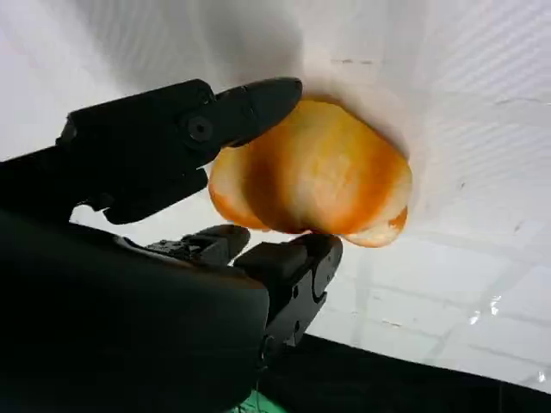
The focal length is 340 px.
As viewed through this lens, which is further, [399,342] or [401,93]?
[399,342]

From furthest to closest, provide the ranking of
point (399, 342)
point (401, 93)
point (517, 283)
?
point (399, 342) > point (517, 283) > point (401, 93)

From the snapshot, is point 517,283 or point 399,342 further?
point 399,342

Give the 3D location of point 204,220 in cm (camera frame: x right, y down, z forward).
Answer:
(-5.8, 0.9, 27.5)

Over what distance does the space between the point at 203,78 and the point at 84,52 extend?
6.8cm

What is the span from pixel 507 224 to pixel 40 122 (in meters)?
0.305

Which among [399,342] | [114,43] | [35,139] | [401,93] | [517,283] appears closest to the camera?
[401,93]

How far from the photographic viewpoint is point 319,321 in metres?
0.402

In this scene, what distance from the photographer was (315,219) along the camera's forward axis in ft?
0.478

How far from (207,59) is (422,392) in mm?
656

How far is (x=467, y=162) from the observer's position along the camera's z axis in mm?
150

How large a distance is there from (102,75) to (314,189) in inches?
5.30

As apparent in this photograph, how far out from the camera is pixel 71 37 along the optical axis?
0.168 meters

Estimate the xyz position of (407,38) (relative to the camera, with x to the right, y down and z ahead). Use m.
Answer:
(0.046, -0.060, 0.117)

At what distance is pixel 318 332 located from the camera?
43.8 cm

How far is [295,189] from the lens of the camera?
5.64 inches

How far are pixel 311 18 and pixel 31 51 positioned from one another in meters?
0.161

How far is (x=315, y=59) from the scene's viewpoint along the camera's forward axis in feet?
0.443

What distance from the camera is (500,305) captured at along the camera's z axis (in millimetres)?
239

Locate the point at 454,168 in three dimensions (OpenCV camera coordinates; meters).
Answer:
(0.082, -0.019, 0.155)

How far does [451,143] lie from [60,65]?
20.7 centimetres

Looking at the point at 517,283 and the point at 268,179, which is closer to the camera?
the point at 268,179

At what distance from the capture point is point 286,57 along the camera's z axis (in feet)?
0.453
